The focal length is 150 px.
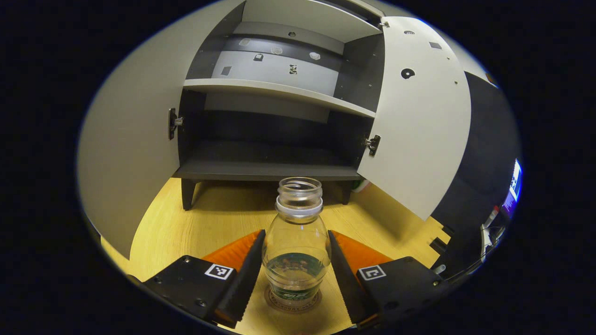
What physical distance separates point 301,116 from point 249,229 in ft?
1.47

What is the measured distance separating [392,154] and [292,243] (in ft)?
0.98

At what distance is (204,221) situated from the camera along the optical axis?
0.882 feet

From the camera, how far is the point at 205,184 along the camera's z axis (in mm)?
392

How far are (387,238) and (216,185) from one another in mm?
524

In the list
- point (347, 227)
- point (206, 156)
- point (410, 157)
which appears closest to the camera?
point (410, 157)

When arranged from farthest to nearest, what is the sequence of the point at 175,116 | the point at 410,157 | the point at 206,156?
the point at 206,156 → the point at 410,157 → the point at 175,116

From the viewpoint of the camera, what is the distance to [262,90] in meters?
0.25

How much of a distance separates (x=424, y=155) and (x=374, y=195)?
0.35 m

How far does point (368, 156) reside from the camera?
0.35 metres

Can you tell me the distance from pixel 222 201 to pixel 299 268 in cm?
32.0

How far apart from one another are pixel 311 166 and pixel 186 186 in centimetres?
30.8

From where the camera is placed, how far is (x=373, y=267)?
65 millimetres

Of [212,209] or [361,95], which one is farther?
[361,95]

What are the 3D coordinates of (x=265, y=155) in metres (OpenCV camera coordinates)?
(-0.083, -0.035, 0.380)

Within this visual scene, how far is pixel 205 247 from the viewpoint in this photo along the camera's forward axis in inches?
8.24

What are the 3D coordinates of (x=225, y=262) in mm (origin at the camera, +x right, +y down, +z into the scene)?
(-52, 77, 78)

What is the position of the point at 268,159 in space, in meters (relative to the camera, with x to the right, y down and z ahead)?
(-0.073, -0.024, 0.363)

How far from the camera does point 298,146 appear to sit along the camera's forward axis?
0.52 metres

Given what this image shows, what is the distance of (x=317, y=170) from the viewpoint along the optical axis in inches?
13.90

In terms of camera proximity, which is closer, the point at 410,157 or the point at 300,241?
the point at 300,241

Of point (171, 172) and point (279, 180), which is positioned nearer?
point (171, 172)

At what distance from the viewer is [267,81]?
45.2cm
